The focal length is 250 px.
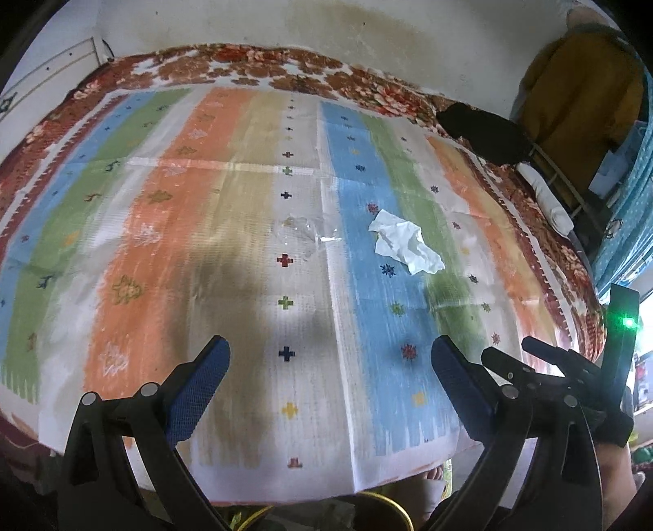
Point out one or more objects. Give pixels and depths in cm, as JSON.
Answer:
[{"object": "bed", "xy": [163, 253], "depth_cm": 25.4}, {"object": "brown floral sheet", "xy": [253, 74], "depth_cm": 61.7}]

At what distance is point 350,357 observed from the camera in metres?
0.25

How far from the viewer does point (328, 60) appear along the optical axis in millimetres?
730

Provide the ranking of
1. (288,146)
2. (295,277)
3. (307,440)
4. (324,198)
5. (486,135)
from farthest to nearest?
(486,135) → (288,146) → (324,198) → (295,277) → (307,440)

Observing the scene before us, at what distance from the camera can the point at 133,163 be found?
309mm

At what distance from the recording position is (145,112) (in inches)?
15.63

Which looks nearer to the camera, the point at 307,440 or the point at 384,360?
the point at 307,440

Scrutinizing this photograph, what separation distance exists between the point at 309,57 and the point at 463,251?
0.91 meters

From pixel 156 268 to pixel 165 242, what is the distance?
0.04 metres

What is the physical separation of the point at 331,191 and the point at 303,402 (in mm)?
312

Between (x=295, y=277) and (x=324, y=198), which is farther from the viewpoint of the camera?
(x=324, y=198)

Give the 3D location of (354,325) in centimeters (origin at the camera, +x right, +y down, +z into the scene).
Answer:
(2.7, 6.3, 27.8)

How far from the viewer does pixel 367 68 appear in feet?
2.58

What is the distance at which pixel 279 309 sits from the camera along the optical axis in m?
0.26

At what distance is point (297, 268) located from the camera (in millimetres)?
299

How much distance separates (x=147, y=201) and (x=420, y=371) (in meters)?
0.43

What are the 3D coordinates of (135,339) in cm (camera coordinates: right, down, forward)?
(-19.9, 7.1, 19.3)

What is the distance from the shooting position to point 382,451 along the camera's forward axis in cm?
20.3
